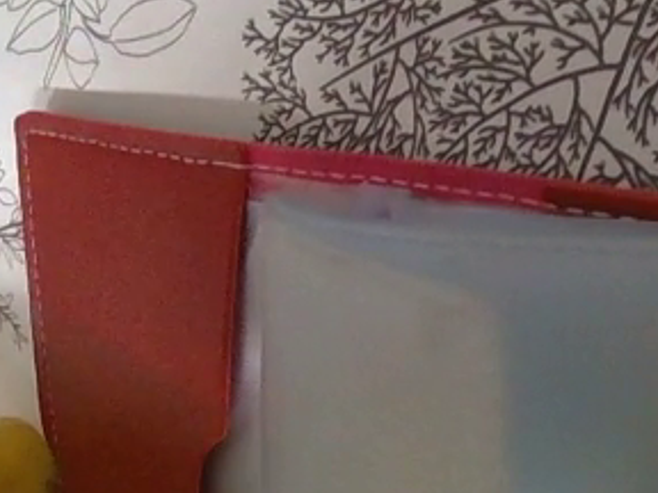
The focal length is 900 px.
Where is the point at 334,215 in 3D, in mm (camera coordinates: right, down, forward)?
(1, -4, 115)

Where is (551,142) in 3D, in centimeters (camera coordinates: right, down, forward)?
(2.5, -1.2, 9.8)

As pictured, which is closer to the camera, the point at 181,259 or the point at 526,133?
the point at 526,133

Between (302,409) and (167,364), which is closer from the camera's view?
(302,409)

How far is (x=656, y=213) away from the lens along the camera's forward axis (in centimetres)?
9.1

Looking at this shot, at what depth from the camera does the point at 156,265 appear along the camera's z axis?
14.4 centimetres

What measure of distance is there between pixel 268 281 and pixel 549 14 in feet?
0.163

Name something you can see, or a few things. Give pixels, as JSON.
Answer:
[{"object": "clear sleeves", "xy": [478, 459]}]

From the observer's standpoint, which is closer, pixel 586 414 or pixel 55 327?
pixel 586 414

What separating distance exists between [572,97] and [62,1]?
0.094 meters

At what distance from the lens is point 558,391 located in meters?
0.093

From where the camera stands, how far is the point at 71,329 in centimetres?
16.3

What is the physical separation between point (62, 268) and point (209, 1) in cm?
5.9

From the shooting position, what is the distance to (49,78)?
15.8cm

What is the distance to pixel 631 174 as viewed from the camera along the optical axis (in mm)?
93

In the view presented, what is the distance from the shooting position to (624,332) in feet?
0.294

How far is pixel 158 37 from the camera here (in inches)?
5.41
